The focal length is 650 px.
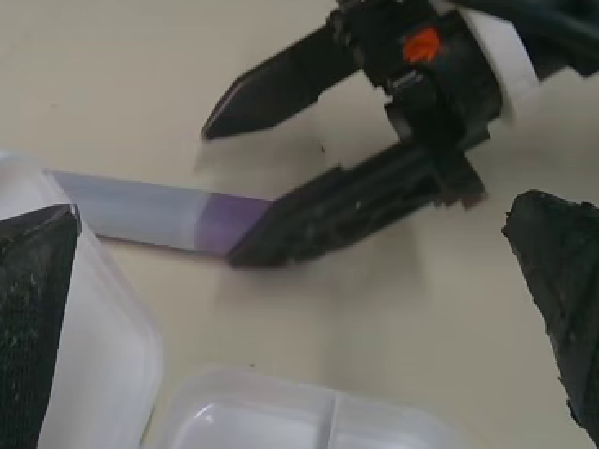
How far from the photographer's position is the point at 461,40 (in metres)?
0.193

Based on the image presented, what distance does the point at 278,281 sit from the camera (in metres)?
0.236

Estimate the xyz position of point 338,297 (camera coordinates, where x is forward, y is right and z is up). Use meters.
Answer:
(0.233, 0.013, -0.026)

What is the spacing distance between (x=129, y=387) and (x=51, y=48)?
0.238 m

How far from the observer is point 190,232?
0.243 m

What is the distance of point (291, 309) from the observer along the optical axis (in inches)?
8.98

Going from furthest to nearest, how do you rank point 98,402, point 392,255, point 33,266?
point 392,255
point 98,402
point 33,266

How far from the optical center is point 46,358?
0.086 metres

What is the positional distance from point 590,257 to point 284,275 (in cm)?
16.0

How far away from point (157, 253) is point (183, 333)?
0.124 feet

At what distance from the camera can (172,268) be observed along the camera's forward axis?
0.238 meters

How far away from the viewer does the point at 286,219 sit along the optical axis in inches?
8.45

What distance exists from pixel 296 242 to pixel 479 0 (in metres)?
0.097

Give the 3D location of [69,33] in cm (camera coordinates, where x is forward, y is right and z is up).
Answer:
(36.7, -13.8, 11.4)

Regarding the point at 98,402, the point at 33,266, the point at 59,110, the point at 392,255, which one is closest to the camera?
the point at 33,266

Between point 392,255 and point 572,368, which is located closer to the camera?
point 572,368

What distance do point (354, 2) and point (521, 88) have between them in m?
0.068

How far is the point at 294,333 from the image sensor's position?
0.221 metres

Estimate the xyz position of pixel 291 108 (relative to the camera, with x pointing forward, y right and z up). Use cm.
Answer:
(26.9, -0.4, 4.9)

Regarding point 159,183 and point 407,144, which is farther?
point 159,183

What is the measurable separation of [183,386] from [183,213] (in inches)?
2.74

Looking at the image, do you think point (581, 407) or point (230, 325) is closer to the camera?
point (581, 407)

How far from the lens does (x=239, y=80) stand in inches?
10.52
